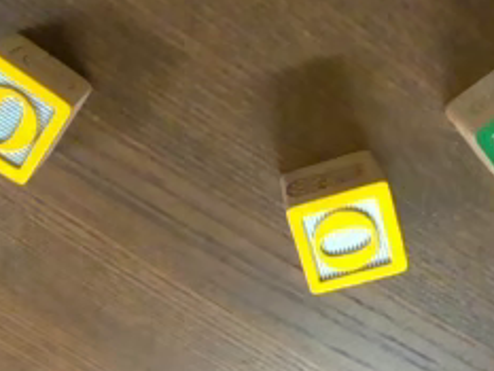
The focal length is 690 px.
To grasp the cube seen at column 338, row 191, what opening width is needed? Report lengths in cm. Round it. 3 cm
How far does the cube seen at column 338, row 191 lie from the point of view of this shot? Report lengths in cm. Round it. 20 cm
